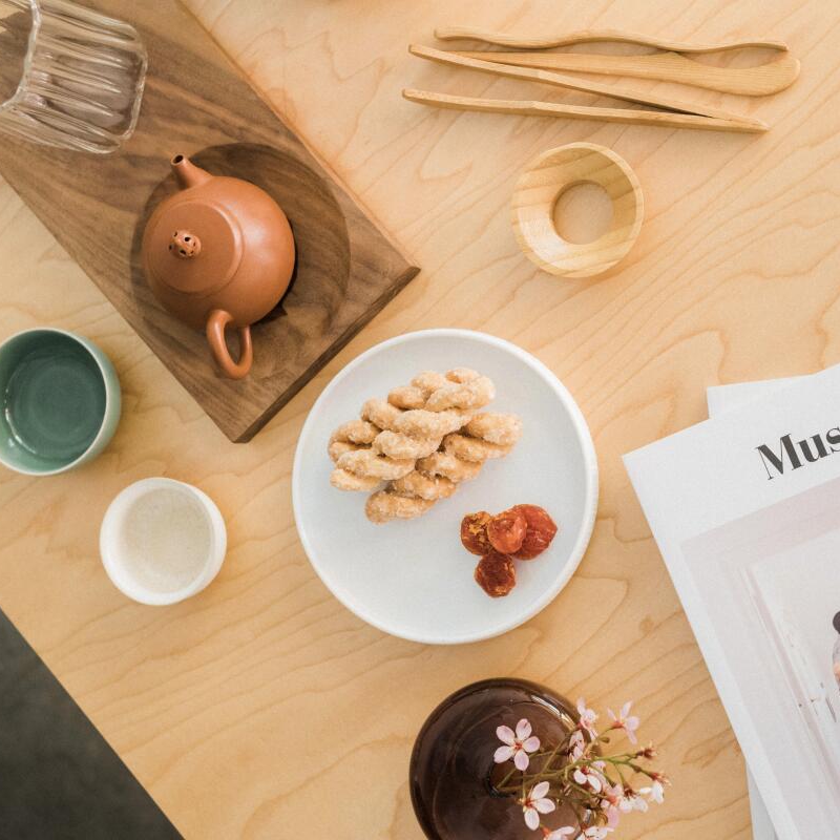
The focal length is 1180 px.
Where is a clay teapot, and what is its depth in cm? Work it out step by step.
Location: (218, 258)
Opposite edges: (186, 158), (242, 377)
Apparent span = √((242 - 186)² + (377 - 158)²) = 226 px
Physical span ≈ 11.3 cm
Depth = focal length × physical span / apparent span = 1180 × 11.3 / 226 = 59.0 cm
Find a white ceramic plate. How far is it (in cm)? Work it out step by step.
Location: (431, 544)
Opposite edges: (355, 612), (548, 371)
Apparent span = √((548 - 355)² + (612 - 371)²) = 309 px
Physical span ≈ 16.0 cm
Depth = focal length × physical span / apparent span = 1180 × 16.0 / 309 = 61.1 cm
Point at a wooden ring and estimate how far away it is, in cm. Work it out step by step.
Location: (553, 187)
Opposite edges: (547, 271), (605, 147)
Apparent span = √((605 - 547)² + (271 - 147)²) = 137 px
Physical span ≈ 6.9 cm
Depth = focal length × physical span / apparent span = 1180 × 6.9 / 137 = 59.4 cm
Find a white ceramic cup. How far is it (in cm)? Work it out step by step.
Location: (162, 541)
Opposite edges: (104, 566), (219, 516)
Apparent span = √((219 - 104)² + (566 - 516)²) = 125 px
Physical span ≈ 6.8 cm
Depth = focal length × physical span / apparent span = 1180 × 6.8 / 125 = 64.2 cm
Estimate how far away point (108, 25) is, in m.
0.63
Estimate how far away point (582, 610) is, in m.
0.61
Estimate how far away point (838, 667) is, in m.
0.57
